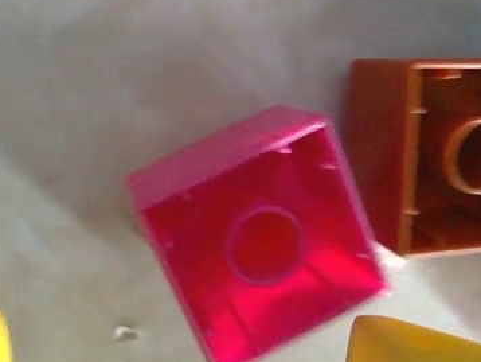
(1) How much is the width of the pink brick at (254, 220) (inches)? Answer in a sentence.
Solution: The pink brick at (254, 220) measures 1.3 in across.
(2) What distance separates the pink brick at (254, 220) from the camera (inches)? Answer in a sentence.
Solution: The picture puts the pink brick at (254, 220) at a depth of 3.5 in.
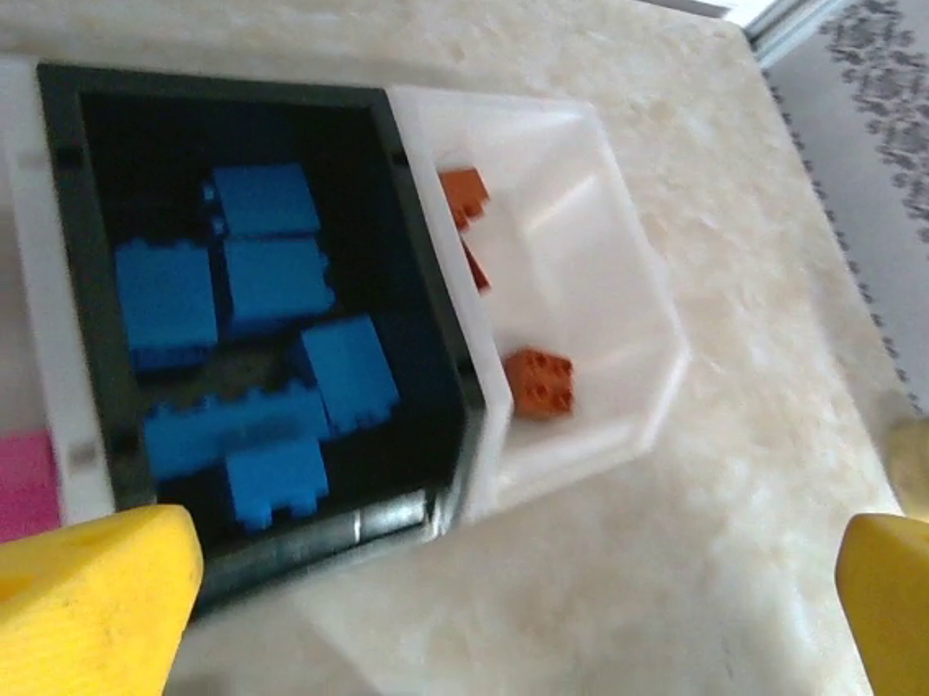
(3) How much is the width of the blue brick at (278, 474) (inches)? Answer in a sentence.
Solution: The blue brick at (278, 474) measures 1.2 in across.
(4) What distance separates the blue brick at (278, 474) from the camera (inches)? Answer in a sentence.
Solution: The picture puts the blue brick at (278, 474) at a depth of 8.6 in.
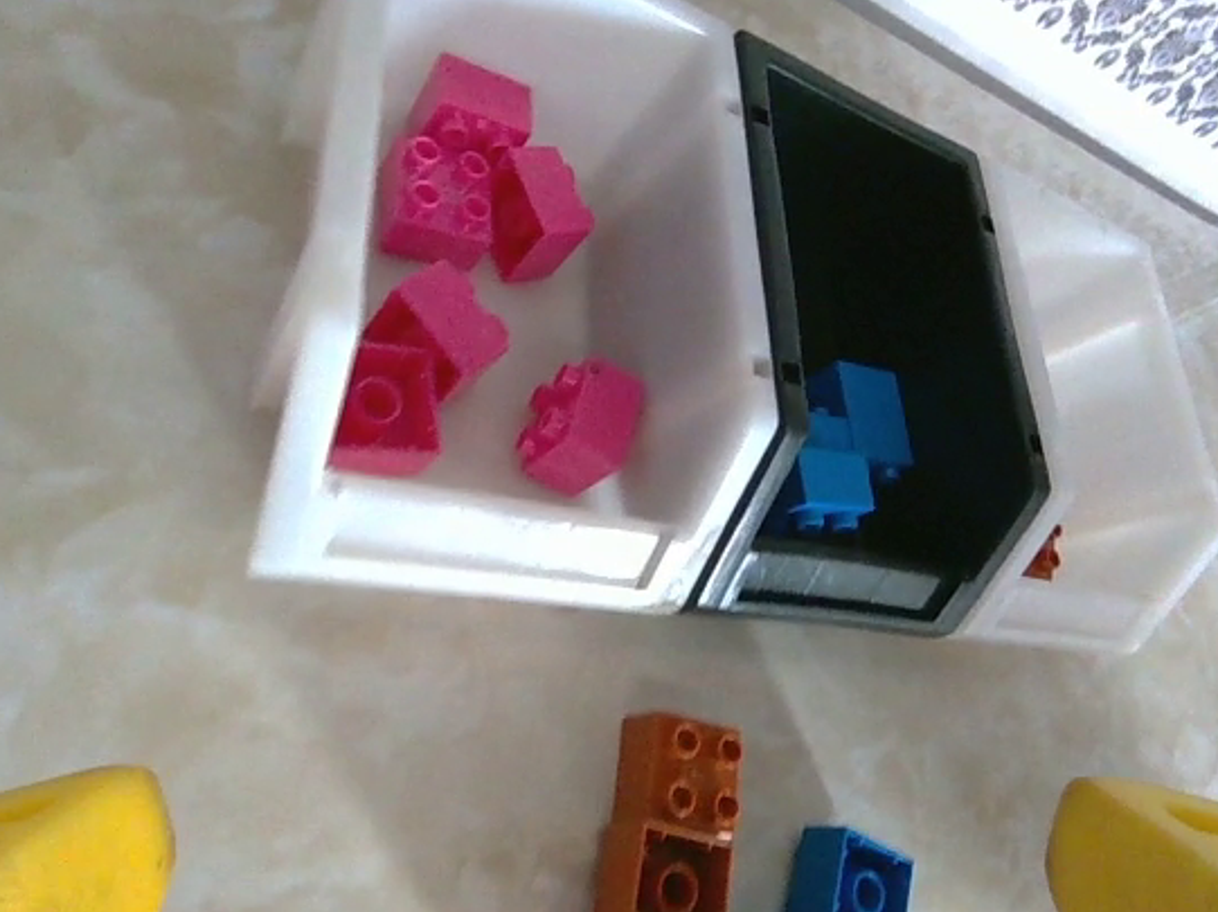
(5) What distance separates the blue brick at (849, 883) from the camera (inches)? Answer in a sentence.
Solution: The picture puts the blue brick at (849, 883) at a depth of 10.8 in.
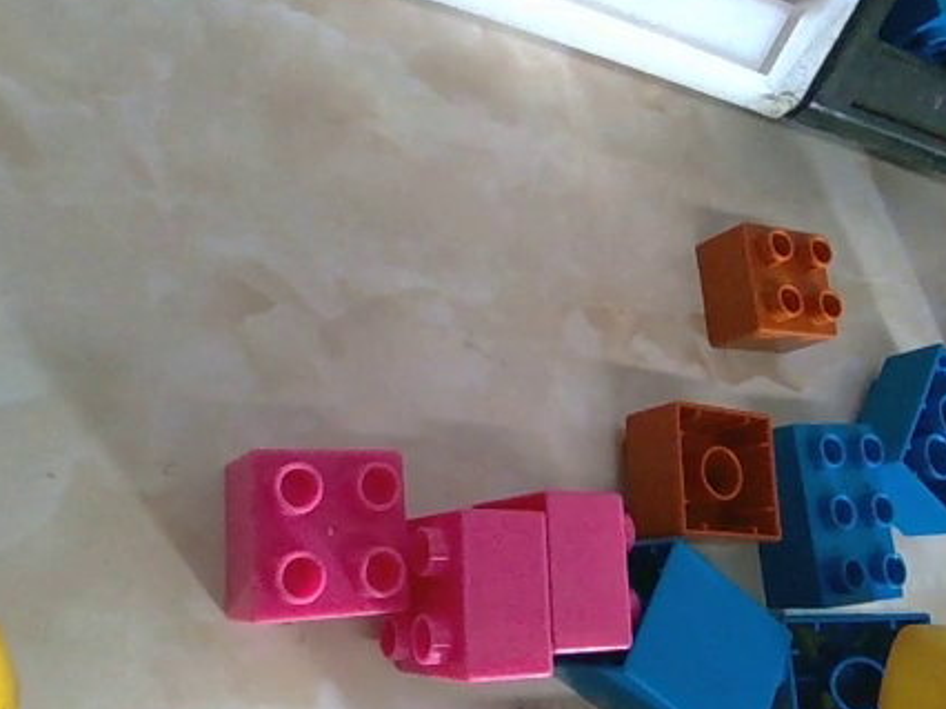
(6) What distance separates the pink brick at (314, 534) from the camera (inches)? Answer in a sentence.
Solution: The picture puts the pink brick at (314, 534) at a depth of 6.5 in.
